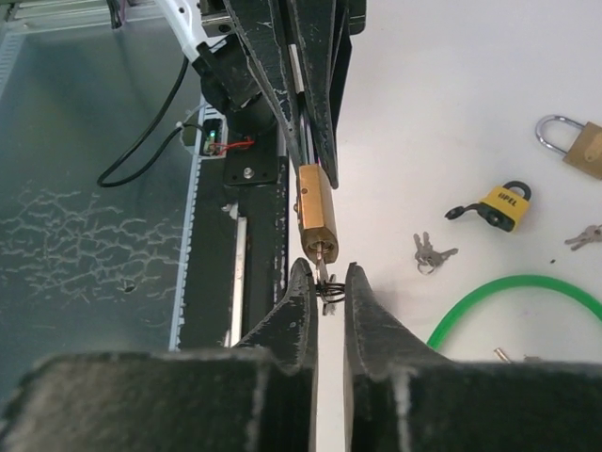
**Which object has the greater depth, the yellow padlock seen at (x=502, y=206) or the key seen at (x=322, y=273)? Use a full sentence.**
Comparing how far the yellow padlock seen at (x=502, y=206) and the key seen at (x=322, y=273) are from the camera, the farther is the yellow padlock.

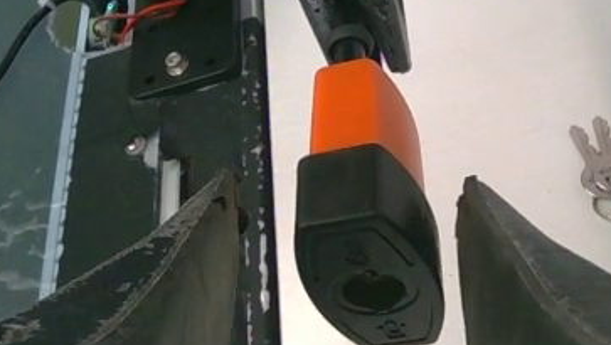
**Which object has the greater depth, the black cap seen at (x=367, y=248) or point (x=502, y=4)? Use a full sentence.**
Comparing how far the black cap seen at (x=367, y=248) and point (x=502, y=4) are from the camera, the farther is point (x=502, y=4).

